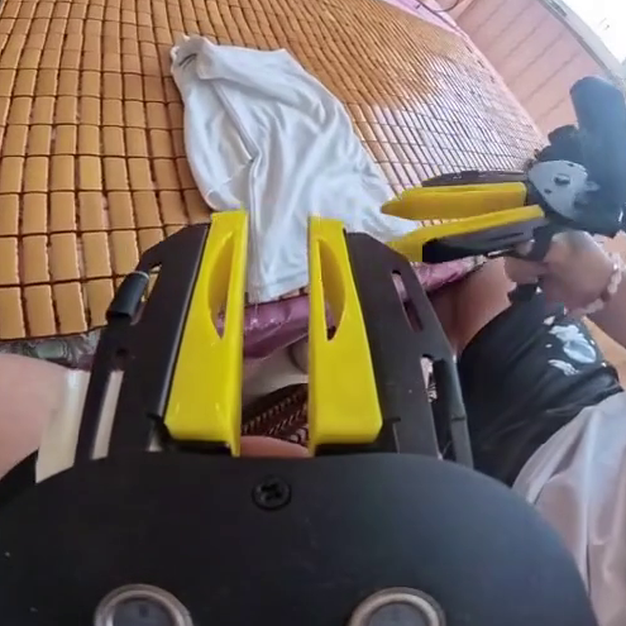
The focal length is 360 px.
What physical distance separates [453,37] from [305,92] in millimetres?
999

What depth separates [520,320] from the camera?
1.405 ft

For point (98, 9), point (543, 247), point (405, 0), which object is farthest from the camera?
point (405, 0)

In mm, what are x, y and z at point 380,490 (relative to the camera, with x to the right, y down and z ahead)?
(11, 30, 57)

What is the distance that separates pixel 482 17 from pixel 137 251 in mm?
2085

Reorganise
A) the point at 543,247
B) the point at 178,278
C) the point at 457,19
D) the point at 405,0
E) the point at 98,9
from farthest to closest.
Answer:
the point at 457,19
the point at 405,0
the point at 98,9
the point at 543,247
the point at 178,278

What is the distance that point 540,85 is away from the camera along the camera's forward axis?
1271mm

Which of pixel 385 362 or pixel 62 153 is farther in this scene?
pixel 62 153

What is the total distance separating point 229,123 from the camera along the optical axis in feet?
1.10

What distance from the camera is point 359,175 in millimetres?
419

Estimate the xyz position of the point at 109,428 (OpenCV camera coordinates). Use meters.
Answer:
(-0.040, 0.025, 0.065)

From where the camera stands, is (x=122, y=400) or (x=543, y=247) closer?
(x=122, y=400)

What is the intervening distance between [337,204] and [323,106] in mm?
165

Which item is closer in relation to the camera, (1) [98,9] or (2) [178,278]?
(2) [178,278]

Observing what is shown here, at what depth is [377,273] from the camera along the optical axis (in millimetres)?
97

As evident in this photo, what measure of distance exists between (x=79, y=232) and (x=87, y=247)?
15 mm

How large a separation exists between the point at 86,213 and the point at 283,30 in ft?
1.55

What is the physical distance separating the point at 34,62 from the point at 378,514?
44.4cm

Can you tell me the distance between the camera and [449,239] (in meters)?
0.19

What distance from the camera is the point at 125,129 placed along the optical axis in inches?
10.98

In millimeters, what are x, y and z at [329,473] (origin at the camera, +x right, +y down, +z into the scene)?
(3, 27, 58)

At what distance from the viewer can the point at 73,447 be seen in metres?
0.06

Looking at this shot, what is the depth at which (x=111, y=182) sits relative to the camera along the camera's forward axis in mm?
260
